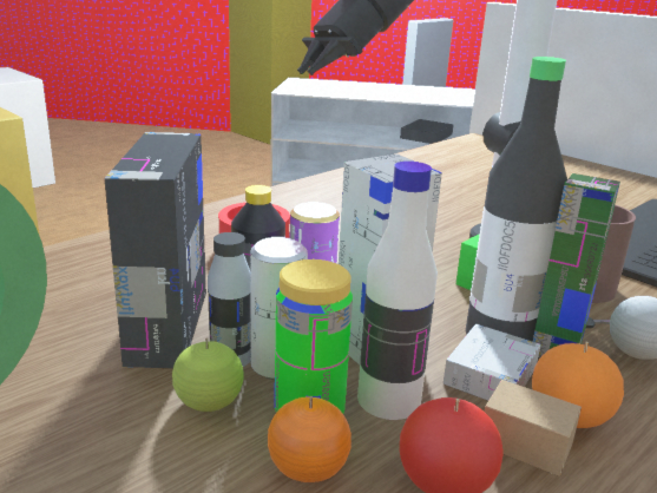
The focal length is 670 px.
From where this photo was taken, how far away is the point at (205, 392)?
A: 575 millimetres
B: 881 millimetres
A
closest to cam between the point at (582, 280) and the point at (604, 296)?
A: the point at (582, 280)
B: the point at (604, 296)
A
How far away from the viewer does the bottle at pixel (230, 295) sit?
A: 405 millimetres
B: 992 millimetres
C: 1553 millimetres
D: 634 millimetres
D
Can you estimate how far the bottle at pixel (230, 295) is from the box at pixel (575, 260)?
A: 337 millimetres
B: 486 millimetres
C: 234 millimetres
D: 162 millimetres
A
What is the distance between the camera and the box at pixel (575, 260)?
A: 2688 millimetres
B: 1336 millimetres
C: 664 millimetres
C
